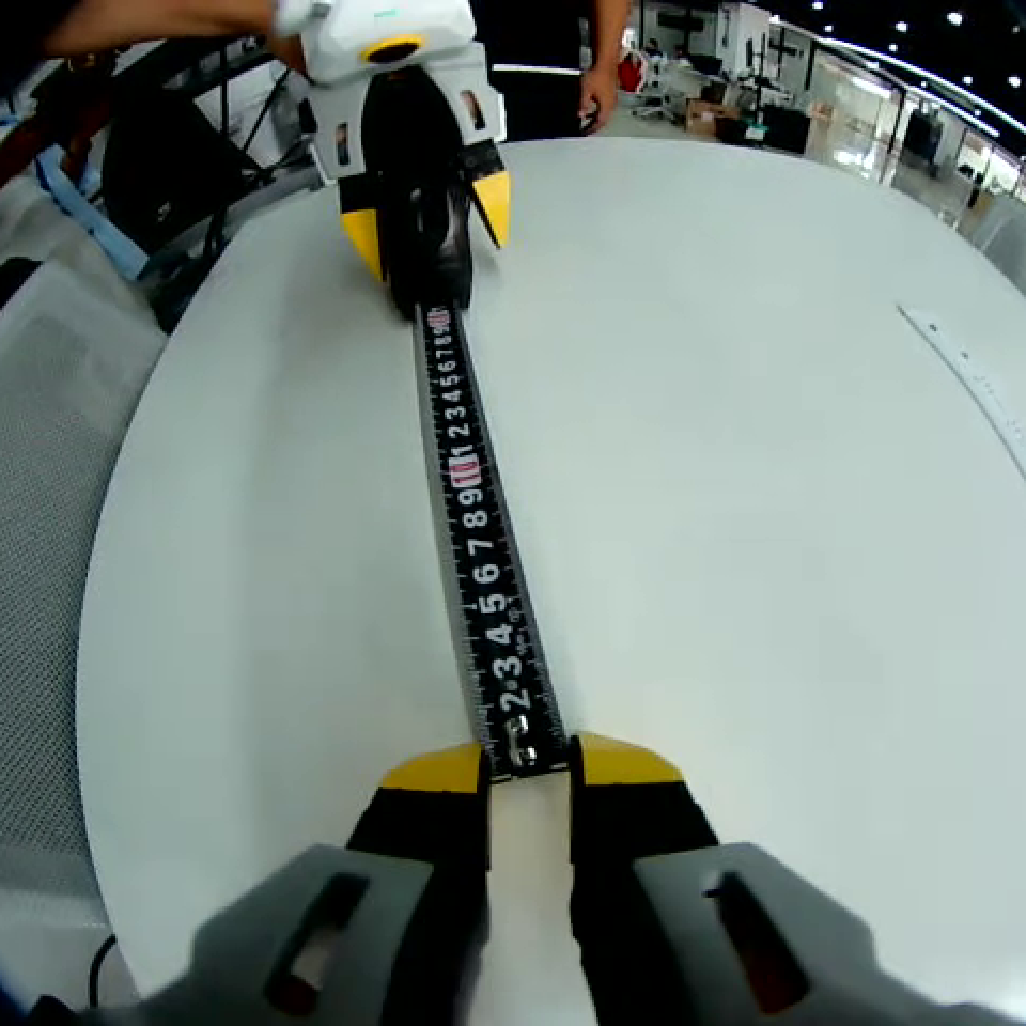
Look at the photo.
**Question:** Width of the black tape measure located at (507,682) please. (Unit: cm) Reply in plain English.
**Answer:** The black tape measure located at (507,682) has a width of 2.3 centimeters.

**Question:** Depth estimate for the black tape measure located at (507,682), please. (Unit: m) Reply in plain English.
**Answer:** From the lens, the black tape measure located at (507,682) is about 0.118 meters away.

